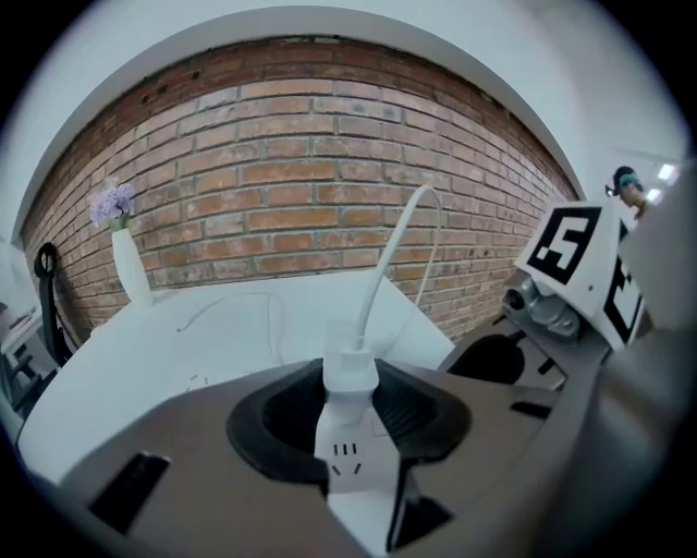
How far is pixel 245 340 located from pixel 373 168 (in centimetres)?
48.2

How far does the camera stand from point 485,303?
738mm

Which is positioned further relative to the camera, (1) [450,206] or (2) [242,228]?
(1) [450,206]

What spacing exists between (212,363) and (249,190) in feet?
1.254

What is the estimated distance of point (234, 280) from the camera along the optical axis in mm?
422

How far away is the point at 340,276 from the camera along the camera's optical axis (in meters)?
0.454

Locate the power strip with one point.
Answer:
(354,480)

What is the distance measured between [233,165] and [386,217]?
1.403 feet

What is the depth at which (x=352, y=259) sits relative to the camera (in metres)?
0.477

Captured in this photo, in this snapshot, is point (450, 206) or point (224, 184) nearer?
point (224, 184)

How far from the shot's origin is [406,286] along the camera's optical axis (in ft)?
1.840

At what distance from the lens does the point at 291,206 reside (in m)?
0.384

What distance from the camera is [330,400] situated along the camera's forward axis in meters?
0.091

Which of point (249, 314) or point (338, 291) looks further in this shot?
point (338, 291)

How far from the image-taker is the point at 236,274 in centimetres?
41.6

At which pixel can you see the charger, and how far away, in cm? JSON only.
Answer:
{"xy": [352, 376], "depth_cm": 9.2}

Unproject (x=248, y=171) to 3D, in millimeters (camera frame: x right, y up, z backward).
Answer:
(-243, 265, -325)

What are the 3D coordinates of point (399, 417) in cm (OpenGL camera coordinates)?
(2.6, -7.2, -6.9)

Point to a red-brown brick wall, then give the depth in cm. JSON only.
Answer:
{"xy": [293, 185], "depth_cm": 36.5}
